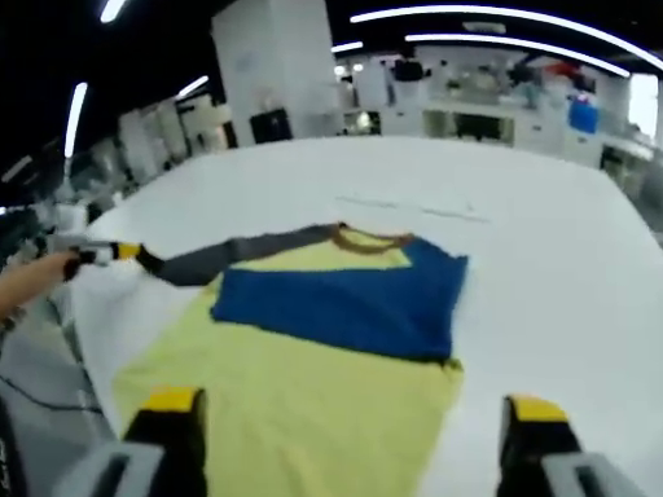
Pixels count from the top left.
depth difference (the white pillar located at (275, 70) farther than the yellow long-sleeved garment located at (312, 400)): 81.3 inches
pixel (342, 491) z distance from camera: 5.6 inches
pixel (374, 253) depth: 15.1 inches
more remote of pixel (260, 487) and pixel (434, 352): pixel (434, 352)
